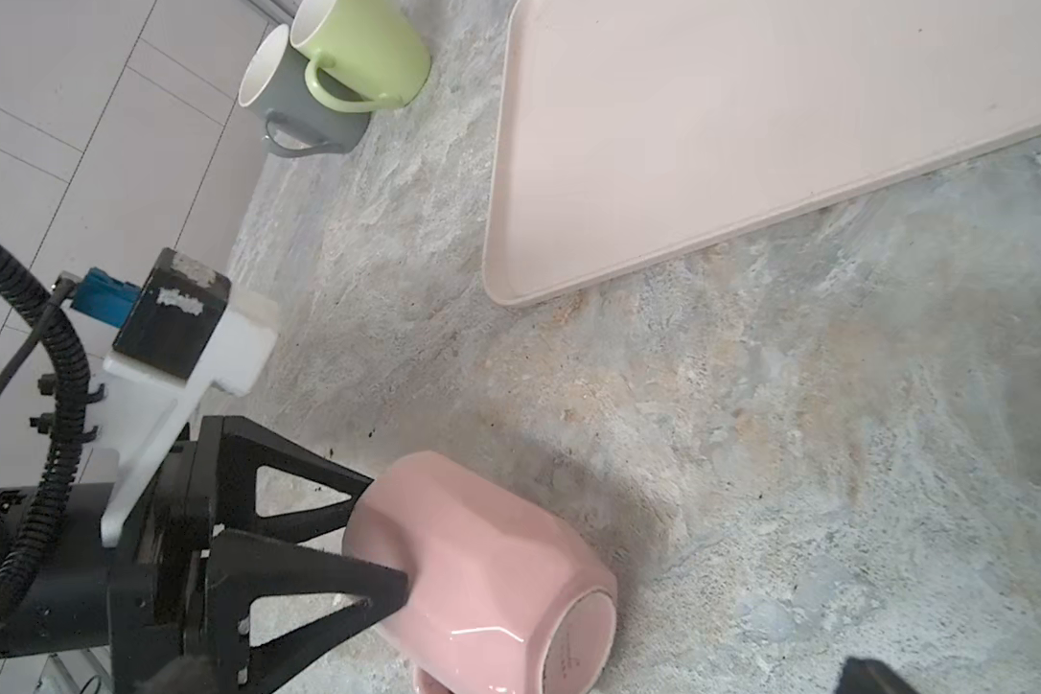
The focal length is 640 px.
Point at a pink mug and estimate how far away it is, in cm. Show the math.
Position in the image: (505, 625)
Edge pixels: (404, 656), (559, 519)
Apparent size = sqrt((559 - 404)**2 + (656 - 519)**2) = 207 px
True size ~ 8.6 cm
Depth = focal length * true size / apparent size = 640 * 8.6 / 207 = 26.6 cm
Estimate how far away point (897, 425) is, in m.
0.242
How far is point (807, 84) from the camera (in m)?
0.317
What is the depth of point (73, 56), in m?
0.738
